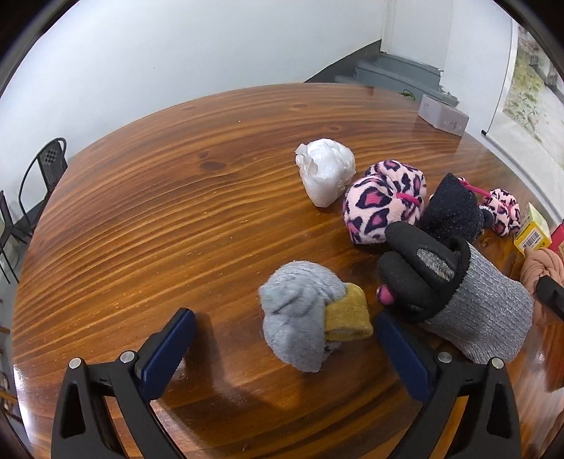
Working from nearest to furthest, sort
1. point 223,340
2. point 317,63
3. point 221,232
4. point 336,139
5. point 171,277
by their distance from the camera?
1. point 223,340
2. point 171,277
3. point 221,232
4. point 336,139
5. point 317,63

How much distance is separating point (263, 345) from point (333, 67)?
6.663ft

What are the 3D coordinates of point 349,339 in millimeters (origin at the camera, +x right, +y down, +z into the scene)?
(29, 41, 89)

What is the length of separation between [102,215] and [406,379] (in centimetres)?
27.3

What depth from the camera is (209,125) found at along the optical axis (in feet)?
0.891

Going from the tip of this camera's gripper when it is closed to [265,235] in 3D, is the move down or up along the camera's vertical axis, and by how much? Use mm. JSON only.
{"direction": "up", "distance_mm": 43}

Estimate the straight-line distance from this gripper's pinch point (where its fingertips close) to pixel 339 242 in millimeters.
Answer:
56

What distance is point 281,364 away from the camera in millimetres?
99

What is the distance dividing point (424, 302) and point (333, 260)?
0.066 metres

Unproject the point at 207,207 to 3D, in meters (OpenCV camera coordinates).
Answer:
(-0.062, -0.033, 0.165)

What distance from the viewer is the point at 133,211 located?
165 millimetres

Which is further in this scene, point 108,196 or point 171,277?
point 108,196

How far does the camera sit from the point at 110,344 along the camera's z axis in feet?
0.315

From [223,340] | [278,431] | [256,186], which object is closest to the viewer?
[278,431]

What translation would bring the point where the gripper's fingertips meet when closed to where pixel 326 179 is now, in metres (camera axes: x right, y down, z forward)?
(0.028, -0.080, 0.006)

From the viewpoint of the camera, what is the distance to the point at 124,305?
11.3 cm

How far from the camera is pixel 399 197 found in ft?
0.404

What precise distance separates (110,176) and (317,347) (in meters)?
0.310

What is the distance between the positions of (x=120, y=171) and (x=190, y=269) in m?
0.210

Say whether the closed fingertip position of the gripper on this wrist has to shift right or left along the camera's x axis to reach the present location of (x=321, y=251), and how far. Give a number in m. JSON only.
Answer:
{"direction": "right", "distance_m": 0.024}

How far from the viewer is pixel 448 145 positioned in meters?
0.278

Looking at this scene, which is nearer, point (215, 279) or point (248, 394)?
point (248, 394)

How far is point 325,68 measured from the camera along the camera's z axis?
131.8 centimetres

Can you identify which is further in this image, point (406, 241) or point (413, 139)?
point (413, 139)

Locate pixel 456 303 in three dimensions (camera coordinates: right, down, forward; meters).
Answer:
(0.075, 0.024, 0.070)

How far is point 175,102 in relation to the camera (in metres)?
1.160

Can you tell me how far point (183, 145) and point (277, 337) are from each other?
0.261 m
